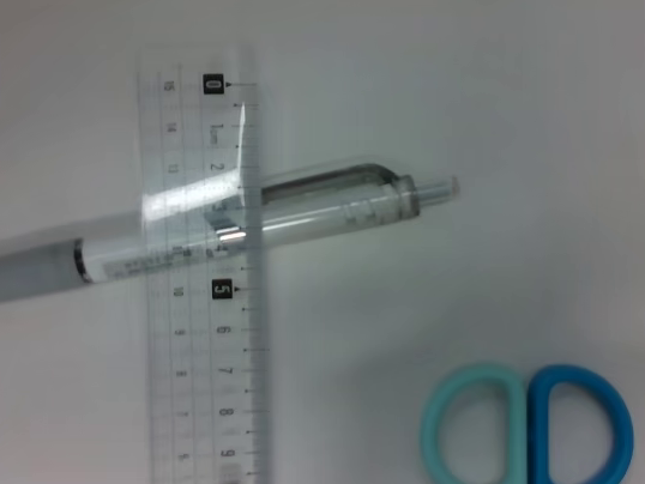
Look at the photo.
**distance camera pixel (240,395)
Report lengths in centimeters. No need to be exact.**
18

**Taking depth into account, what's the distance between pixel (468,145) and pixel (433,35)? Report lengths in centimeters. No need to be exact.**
3

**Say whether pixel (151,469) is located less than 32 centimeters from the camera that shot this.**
yep

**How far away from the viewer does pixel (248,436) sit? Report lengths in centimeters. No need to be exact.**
18

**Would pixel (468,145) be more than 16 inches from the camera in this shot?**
nope

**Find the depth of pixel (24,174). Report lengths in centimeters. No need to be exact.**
19

